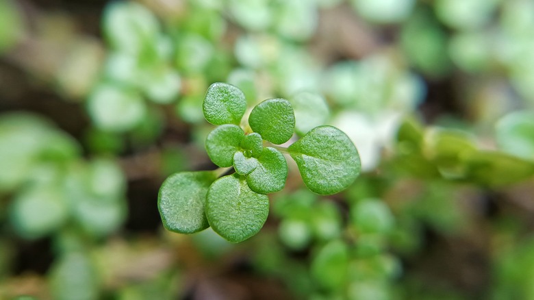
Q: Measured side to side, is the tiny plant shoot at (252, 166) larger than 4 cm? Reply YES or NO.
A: NO
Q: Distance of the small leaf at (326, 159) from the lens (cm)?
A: 6.3
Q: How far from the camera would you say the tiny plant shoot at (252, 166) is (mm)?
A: 61
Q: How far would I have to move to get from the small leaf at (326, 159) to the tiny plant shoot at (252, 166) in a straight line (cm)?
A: 0.7
